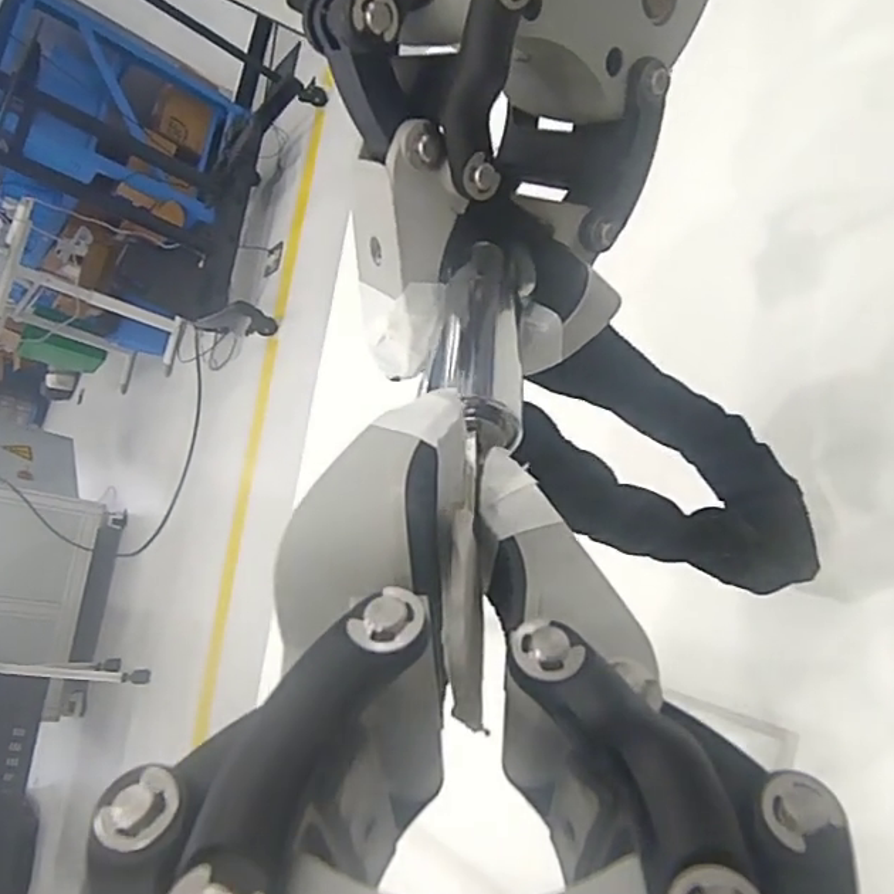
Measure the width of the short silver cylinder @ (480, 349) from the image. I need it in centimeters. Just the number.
1.7
